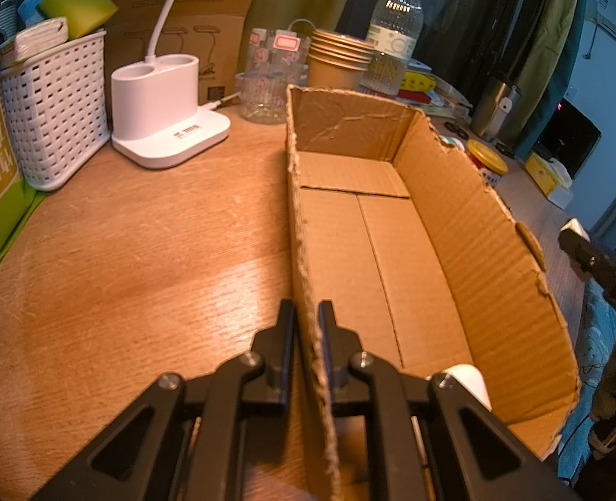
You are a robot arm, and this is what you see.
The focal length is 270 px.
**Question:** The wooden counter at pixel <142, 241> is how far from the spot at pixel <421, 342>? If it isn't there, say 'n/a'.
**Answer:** 7.1 inches

